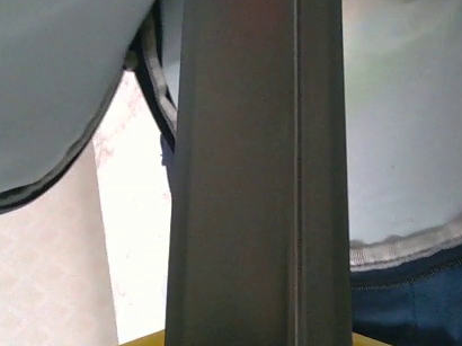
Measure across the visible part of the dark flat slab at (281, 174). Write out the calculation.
Physical span ≈ 2.6 cm
Endpoints: (174, 174), (346, 174)
Span in pixels = 346 − 174 = 172 px
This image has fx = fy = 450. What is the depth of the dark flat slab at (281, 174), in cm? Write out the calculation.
Depth = focal length × physical span / span in pixels = 450 × 2.6 / 172 = 6.8 cm
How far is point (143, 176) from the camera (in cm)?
55.2
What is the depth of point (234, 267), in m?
0.063
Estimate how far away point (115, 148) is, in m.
0.649
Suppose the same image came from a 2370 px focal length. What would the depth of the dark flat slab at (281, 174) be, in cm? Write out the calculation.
Depth = focal length × physical span / span in pixels = 2370 × 2.6 / 172 = 35.8 cm
